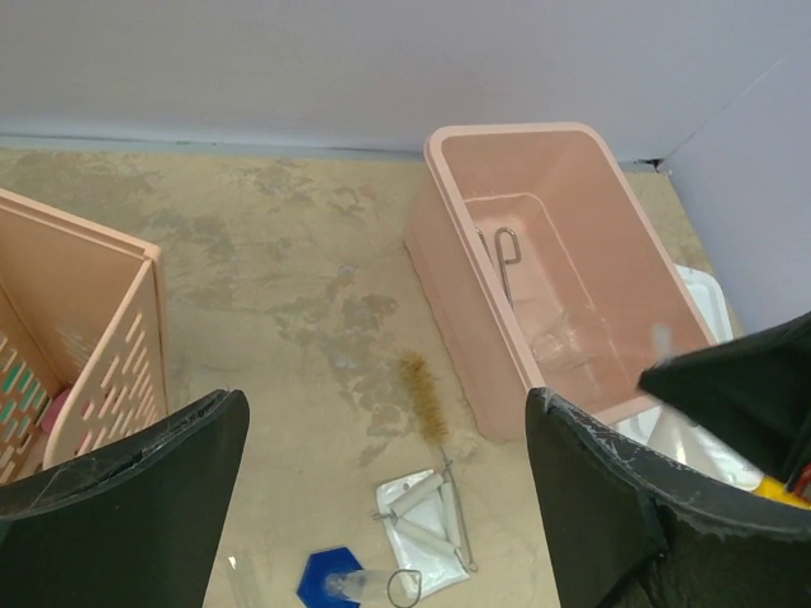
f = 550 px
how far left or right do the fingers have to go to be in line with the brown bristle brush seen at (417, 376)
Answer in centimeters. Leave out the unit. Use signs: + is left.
-1.3
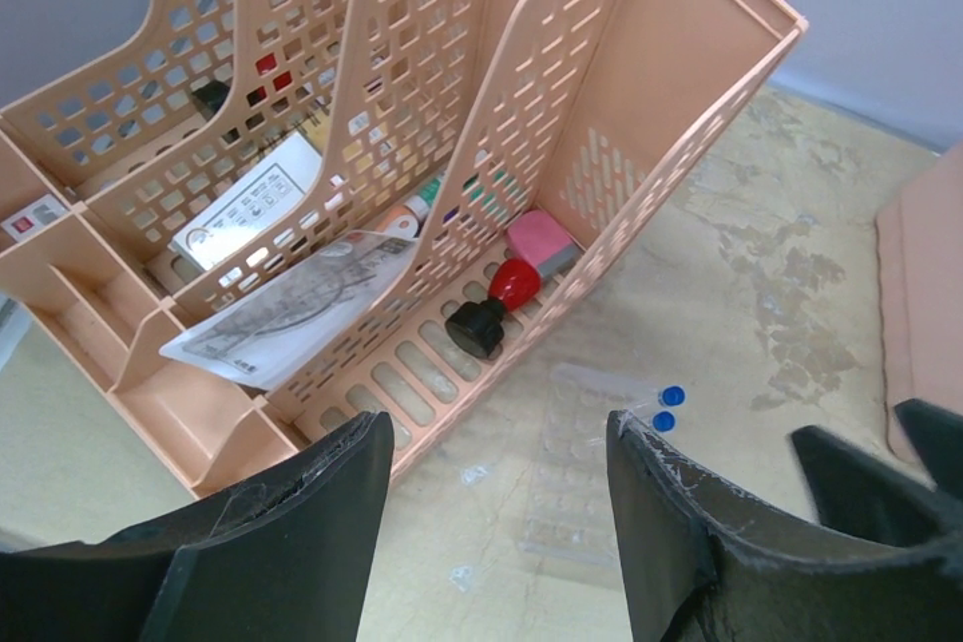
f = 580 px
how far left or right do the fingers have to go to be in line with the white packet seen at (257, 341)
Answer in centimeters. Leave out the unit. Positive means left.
+14.1
